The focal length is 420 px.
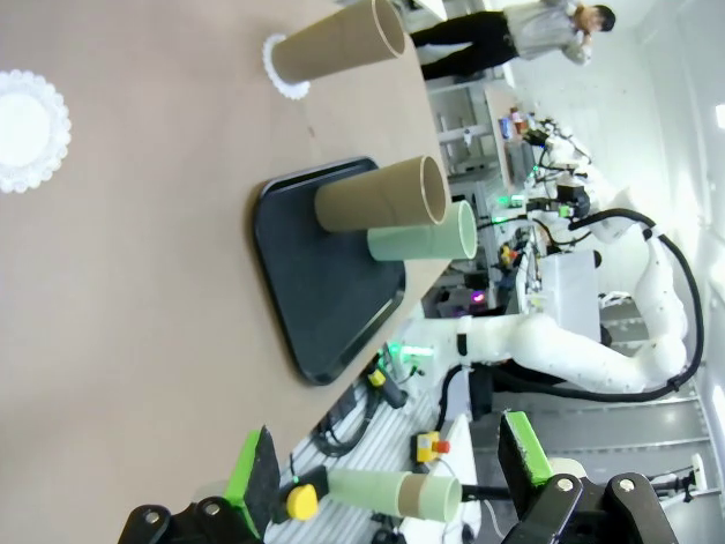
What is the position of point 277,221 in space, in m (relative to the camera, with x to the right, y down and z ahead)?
(-0.100, -0.060, 0.487)

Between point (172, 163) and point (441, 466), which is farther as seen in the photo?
point (441, 466)

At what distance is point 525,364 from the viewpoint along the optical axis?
2.889 feet

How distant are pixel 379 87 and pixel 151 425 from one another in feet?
2.324

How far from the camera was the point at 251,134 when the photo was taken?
0.460m

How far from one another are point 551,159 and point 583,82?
296.1 centimetres

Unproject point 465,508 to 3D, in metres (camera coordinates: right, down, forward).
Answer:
(0.356, 0.813, 1.263)

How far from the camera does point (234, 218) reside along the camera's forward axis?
0.431m

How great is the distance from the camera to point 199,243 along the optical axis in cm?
38.7

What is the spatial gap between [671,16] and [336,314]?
4442mm

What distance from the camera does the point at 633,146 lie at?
4.074 meters

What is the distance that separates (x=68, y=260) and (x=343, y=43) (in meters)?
0.370

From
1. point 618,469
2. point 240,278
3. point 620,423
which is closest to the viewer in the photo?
point 240,278

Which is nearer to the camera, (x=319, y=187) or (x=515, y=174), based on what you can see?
(x=319, y=187)

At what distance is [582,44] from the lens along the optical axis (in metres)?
2.055

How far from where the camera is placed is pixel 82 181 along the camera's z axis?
0.917ft

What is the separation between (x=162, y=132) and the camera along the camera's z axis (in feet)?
1.151
